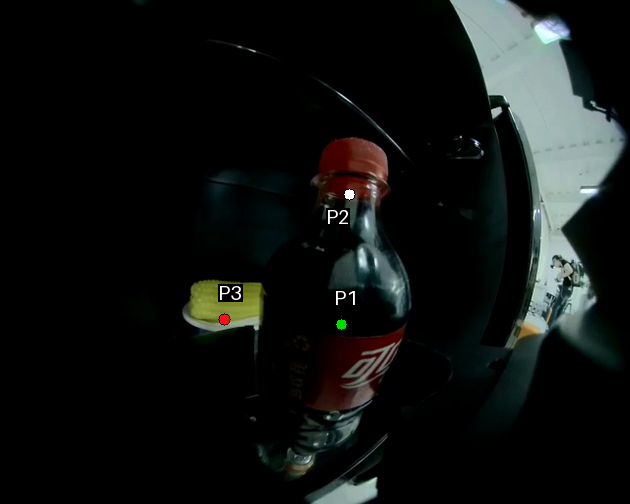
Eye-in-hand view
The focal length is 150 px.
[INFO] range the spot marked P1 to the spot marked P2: 0.058 metres
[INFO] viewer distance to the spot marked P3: 0.154 metres
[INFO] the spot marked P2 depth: 0.068 metres
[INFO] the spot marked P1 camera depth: 0.055 metres
